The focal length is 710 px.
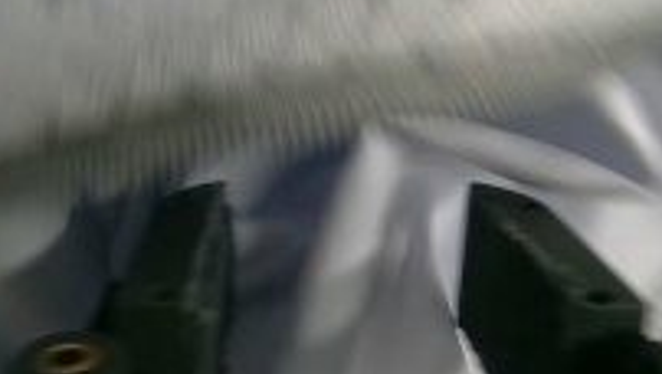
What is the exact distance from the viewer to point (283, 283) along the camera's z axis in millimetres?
150

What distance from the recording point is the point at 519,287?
0.287 feet

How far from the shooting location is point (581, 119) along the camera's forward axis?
0.237 m

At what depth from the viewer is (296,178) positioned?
0.163 meters

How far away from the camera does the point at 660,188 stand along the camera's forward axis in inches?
10.06

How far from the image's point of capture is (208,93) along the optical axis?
3.43 inches

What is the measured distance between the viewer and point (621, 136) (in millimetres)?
247

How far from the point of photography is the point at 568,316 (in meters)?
0.075

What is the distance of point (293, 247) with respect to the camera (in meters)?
0.157
